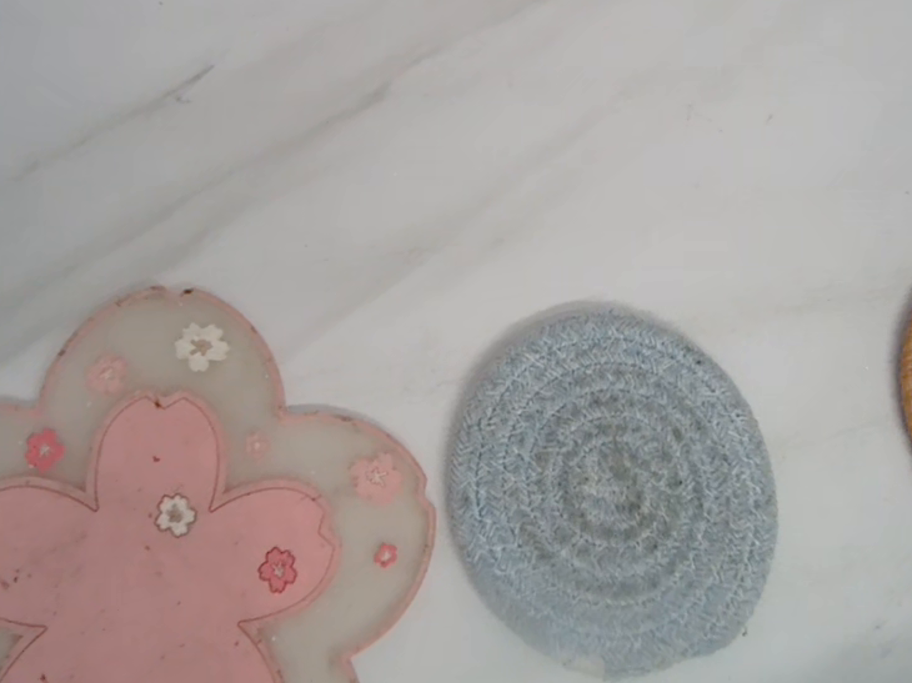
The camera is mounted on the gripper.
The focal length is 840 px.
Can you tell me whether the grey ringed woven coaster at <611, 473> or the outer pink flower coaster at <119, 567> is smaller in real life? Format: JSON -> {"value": "grey ringed woven coaster"}
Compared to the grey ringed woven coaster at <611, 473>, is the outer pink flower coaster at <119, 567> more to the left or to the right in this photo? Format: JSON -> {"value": "left"}
